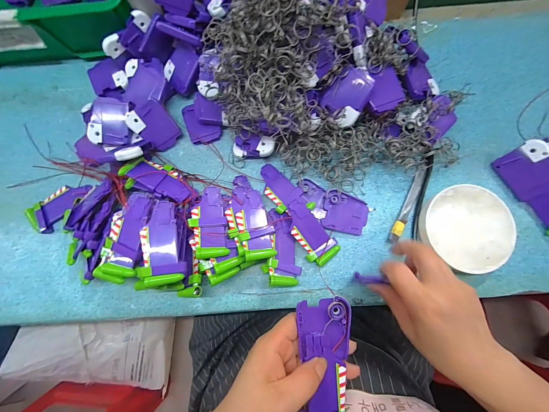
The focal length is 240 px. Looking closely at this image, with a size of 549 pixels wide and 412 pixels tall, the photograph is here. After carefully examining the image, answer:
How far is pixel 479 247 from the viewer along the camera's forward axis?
29.0 centimetres

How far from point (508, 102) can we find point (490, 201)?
0.557 ft

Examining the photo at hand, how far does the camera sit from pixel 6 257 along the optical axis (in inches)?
12.84

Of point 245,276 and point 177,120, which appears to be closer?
point 245,276

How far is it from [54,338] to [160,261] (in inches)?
31.41

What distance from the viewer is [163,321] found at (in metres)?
0.836

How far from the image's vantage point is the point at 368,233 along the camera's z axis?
32.1 cm

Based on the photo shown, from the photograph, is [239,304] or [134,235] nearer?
[134,235]

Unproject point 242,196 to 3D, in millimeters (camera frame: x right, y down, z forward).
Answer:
(-42, -12, 312)

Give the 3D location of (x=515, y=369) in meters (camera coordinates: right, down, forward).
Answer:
(0.220, 0.149, 0.219)

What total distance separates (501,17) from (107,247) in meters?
0.665

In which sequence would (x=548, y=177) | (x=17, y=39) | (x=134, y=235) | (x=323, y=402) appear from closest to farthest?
(x=323, y=402) → (x=134, y=235) → (x=548, y=177) → (x=17, y=39)

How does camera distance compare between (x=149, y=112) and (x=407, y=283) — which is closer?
(x=407, y=283)

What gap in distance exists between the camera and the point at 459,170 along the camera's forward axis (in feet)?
1.091

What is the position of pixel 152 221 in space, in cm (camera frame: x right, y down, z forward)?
(-13.7, 1.8, 26.9)

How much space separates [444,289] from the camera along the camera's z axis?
0.222 meters

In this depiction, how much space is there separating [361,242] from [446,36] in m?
0.351

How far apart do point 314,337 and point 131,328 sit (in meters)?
0.809

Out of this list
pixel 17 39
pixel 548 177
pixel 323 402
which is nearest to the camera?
pixel 323 402

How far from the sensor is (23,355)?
2.336ft

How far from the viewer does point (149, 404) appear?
85.0 centimetres

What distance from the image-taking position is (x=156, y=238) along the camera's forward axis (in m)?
0.264

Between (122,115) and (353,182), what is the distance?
33.1 cm
